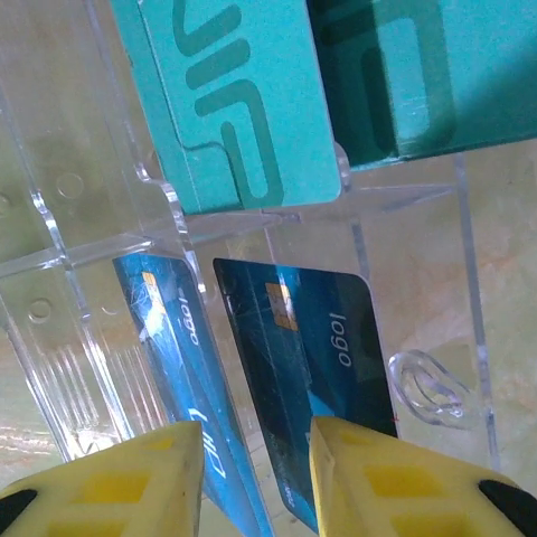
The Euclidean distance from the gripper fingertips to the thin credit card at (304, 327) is 2.6 centimeters.
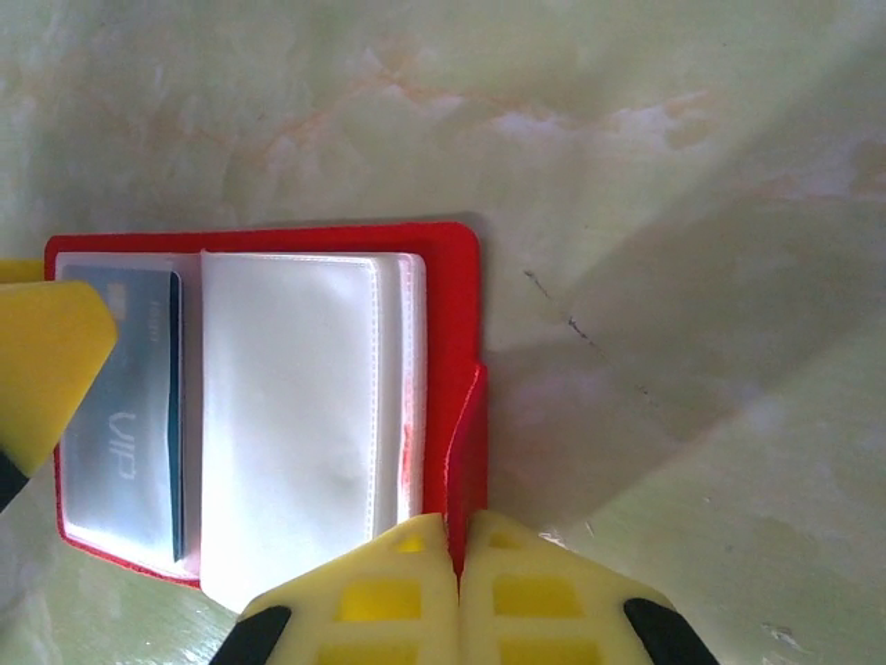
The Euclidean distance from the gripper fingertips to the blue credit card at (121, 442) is 11.7 centimeters.
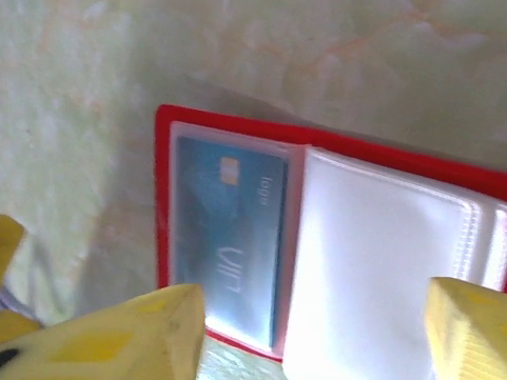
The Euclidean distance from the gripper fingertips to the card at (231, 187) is 8.3 centimeters.
